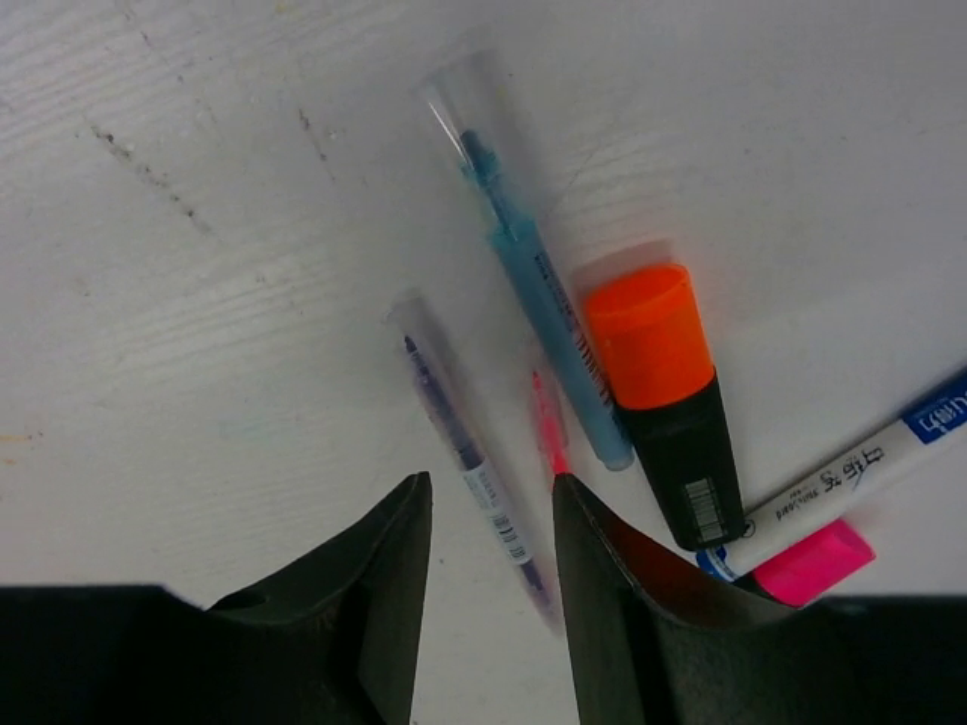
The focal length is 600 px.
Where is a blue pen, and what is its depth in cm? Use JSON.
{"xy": [515, 237], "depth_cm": 14.2}
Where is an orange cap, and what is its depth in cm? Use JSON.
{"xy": [642, 316], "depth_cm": 14.5}
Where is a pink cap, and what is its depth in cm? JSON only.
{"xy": [813, 565], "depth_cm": 20.2}
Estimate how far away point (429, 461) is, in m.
0.18
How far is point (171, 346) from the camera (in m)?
0.16
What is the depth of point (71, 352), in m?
0.16
